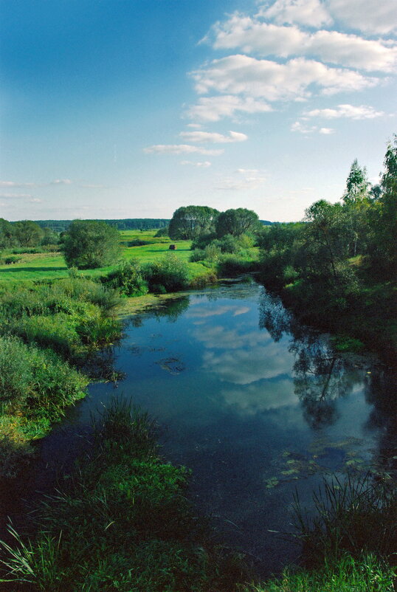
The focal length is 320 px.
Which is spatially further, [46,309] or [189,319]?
[189,319]

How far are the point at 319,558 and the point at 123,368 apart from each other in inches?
438

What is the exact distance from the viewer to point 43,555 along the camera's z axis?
195 inches

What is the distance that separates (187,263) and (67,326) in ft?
79.6

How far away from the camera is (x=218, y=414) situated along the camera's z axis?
10.8m

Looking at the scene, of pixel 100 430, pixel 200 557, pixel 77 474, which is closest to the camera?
pixel 200 557

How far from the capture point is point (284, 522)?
6.42 m

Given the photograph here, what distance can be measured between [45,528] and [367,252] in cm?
2615

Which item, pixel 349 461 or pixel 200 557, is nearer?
pixel 200 557

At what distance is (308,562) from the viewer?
5395 millimetres

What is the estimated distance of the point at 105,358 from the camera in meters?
16.1

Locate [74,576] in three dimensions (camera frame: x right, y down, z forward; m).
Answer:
(-1.84, 4.15, 4.74)

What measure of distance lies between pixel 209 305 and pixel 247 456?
64.4 ft

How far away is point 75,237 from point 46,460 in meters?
31.7

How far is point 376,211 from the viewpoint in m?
18.3

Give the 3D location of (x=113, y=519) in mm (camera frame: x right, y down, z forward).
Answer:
(-1536, 4022, 5785)

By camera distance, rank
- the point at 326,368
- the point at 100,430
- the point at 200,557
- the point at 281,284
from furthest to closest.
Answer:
the point at 281,284, the point at 326,368, the point at 100,430, the point at 200,557

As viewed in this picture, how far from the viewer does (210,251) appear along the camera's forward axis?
48.2 meters

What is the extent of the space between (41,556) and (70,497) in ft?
5.29

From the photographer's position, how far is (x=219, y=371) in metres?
14.3

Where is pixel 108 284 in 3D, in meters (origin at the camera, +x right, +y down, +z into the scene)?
(-8.39, -1.06, 29.81)

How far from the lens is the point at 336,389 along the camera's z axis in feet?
41.7

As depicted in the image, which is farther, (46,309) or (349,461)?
(46,309)
